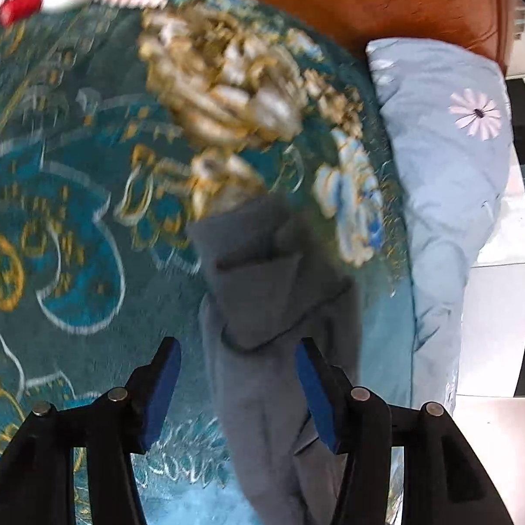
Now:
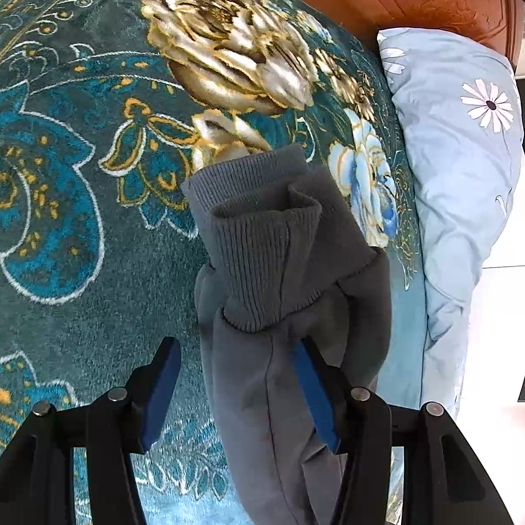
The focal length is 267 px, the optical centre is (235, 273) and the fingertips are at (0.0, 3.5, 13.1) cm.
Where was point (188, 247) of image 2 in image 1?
[192, 279]
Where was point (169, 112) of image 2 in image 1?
[171, 156]
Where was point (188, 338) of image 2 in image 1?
[194, 354]
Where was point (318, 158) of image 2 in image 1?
[306, 183]
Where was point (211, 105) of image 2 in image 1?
[208, 144]
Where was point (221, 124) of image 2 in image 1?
[217, 165]
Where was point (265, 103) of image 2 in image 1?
[256, 138]
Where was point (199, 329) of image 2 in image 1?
[203, 346]
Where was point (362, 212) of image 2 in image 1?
[347, 230]
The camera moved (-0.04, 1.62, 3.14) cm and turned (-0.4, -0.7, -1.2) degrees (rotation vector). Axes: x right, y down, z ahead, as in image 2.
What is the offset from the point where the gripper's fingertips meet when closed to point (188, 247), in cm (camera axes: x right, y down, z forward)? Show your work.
Match in image 1: (192, 279)
Lens distortion: small
With the camera's turn undone = (192, 279) rotated by (0.4, 0.7, 1.2) degrees = (195, 276)
Shift in y = 276 - 247 = 29 px
Pixels from centre = 276 - 273 = 3 px
Depth = (focal length * move down - pixels from centre * move ahead) / shift = (267 * 1.62 - 3 * 3.14) / 29 = (432.54 - 9.42) / 29 = 423.12 / 29 = 14.6 cm
Right of the camera = (x - centre x) * depth / focal length = (188 - 235) * 14.6 / 267 = -2.6 cm
Down from the camera = (y - centre y) * depth / focal length = (247 - 273) * 14.6 / 267 = -1.4 cm
From the fingertips = (right, down, depth) - fingertips = (-2.6, -1.4, 14.6) - (0.0, 3.5, 13.1) = (-2.6, -4.9, 1.5) cm
If I closed now, would that point be between the fingertips? no
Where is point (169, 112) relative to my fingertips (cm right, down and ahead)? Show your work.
Match in image 1: (171, 156)
Lens distortion: too large to triangulate
Depth: about 13.6 cm
Right of the camera: about -4.0 cm
Down from the camera: about -9.7 cm
From the fingertips = (right, down, depth) - fingertips = (-4.0, -9.7, 13.6) - (0.0, 3.5, 13.1) = (-4.0, -13.2, 0.5) cm
If I closed now, would that point be between the fingertips? no
